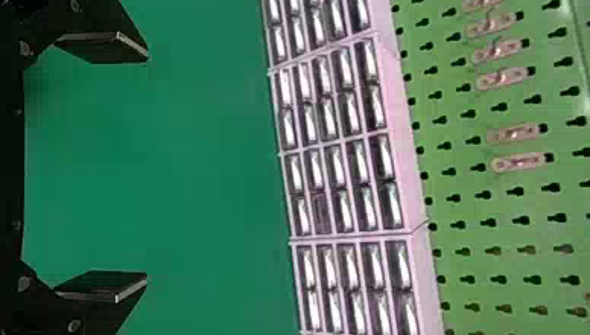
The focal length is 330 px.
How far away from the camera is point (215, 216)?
1.574 ft

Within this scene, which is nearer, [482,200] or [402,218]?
[402,218]

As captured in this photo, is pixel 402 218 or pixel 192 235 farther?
pixel 402 218

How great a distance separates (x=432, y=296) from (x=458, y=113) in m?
0.333

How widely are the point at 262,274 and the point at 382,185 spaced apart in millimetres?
244

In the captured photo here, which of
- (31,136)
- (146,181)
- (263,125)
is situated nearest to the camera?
(31,136)

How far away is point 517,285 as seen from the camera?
548 mm

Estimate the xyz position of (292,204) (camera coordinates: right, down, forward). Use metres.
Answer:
(-0.004, 0.069, 0.607)

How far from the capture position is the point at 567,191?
0.514 m

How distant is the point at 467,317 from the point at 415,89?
43.8 cm

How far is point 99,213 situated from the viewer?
35.1 centimetres

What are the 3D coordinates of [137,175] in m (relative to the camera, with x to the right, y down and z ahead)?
(-0.188, 0.010, 0.394)

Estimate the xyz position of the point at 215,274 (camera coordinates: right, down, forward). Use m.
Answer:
(-0.112, 0.151, 0.463)

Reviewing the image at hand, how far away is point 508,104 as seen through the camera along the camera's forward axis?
1.836 feet

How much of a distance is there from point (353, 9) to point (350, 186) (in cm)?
29.9

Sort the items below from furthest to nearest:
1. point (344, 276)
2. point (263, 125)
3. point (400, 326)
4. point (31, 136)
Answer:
point (263, 125)
point (344, 276)
point (400, 326)
point (31, 136)

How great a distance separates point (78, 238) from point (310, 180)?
36.0 centimetres

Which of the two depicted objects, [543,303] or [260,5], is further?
[260,5]

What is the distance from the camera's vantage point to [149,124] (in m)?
0.419

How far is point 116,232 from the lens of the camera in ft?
1.190

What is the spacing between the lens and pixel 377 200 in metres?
0.525

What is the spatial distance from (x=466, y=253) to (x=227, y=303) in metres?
0.434

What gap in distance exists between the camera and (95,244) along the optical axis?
0.343 metres
